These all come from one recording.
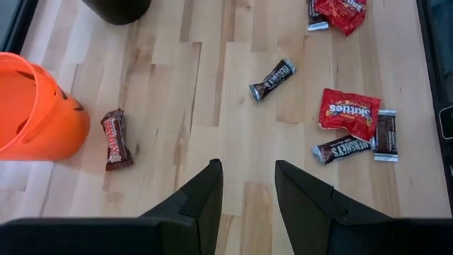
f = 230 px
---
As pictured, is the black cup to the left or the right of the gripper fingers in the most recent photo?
left

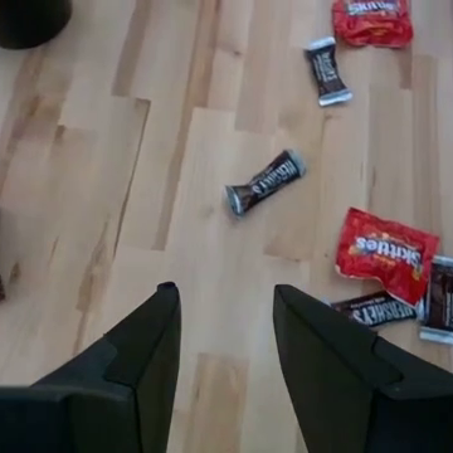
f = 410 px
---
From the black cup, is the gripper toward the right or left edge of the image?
right

